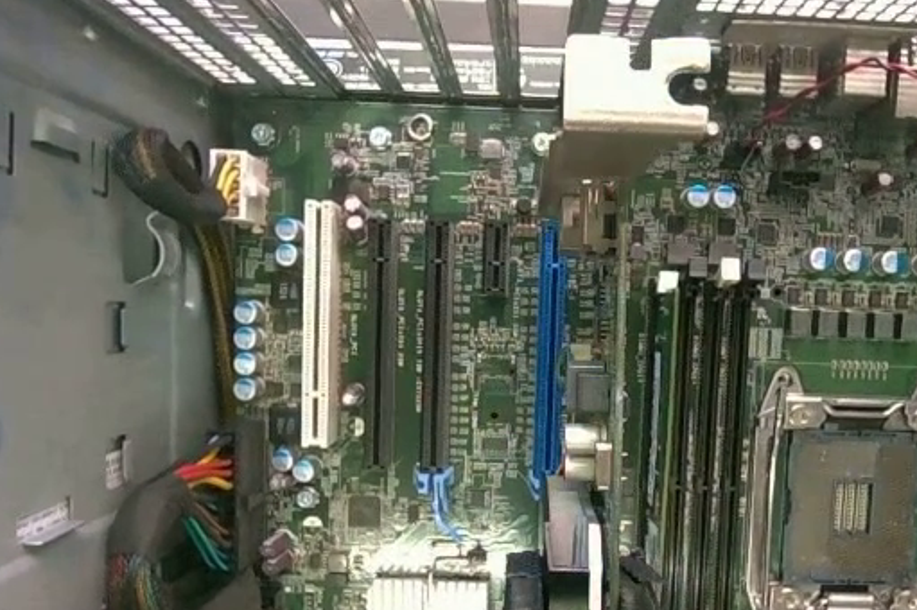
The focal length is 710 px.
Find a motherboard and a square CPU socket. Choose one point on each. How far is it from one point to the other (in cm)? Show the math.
Motherboard: at (806, 298), depth ≈ 26.0 cm
Square CPU socket: at (858, 499), depth ≈ 26.4 cm
Difference across the image ≈ 7.8 cm
Depth difference = 26.4 - 26.0 = 0.4 cm
Total distance = √(difference across the image² + depth difference²) = √(7.8² + 0.4²) = 7.8 cm
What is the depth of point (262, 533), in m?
0.255
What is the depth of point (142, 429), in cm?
21.3
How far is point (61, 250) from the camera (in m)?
0.174
